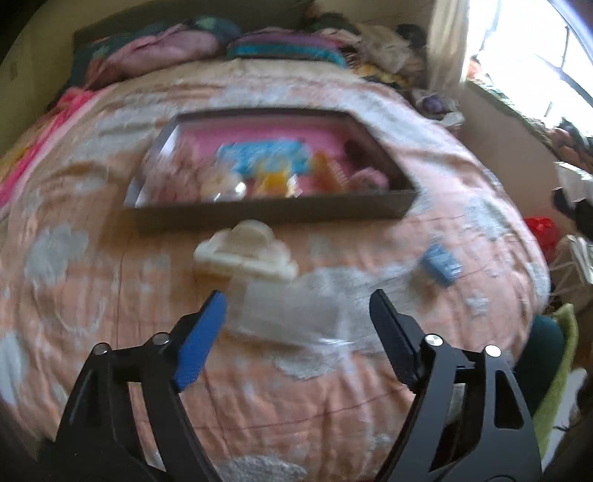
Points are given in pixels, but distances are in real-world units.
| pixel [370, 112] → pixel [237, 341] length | 53.9 centimetres |
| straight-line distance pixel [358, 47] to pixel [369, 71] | 20.7 centimetres |
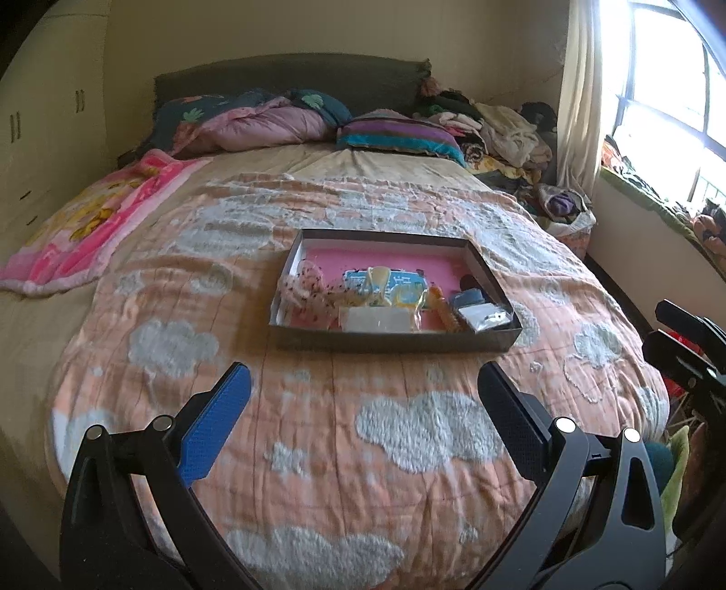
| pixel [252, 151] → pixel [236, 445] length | 126.6 centimetres |
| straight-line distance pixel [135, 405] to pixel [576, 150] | 224.9 centimetres |
